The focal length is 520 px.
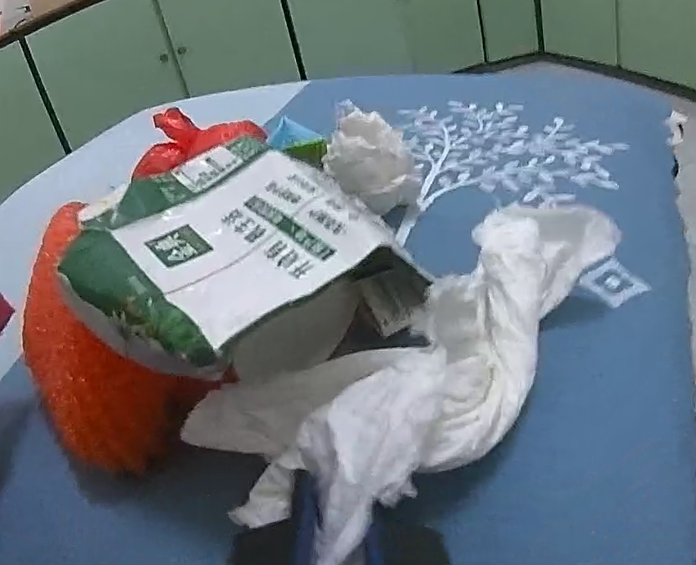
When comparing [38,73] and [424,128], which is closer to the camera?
[424,128]

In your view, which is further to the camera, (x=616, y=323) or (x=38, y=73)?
(x=38, y=73)

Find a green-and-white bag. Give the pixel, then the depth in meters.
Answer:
(245, 241), 0.128 meters

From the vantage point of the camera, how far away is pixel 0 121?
125.3 cm

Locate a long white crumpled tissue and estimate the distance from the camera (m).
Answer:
(463,392), 0.126 m

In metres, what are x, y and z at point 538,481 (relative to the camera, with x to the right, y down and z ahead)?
(0.053, 0.053, 0.126)

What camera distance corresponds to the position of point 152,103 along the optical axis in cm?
155.4

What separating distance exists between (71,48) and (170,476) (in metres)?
1.637

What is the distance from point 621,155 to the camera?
27.2 cm

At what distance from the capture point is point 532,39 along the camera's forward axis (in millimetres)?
2290

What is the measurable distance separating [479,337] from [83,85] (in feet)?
5.467

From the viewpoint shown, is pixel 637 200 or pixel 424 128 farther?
pixel 424 128

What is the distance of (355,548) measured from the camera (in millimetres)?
98

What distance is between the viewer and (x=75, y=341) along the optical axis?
0.136 m

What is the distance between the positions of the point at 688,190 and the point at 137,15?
1.710m

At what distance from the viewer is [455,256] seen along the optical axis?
21.8cm

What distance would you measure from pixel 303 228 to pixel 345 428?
51 millimetres

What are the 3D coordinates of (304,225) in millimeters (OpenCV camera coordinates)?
(-11, -15, 131)

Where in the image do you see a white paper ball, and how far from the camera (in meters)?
(366, 158), 0.232 meters

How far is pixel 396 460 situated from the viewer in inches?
4.26
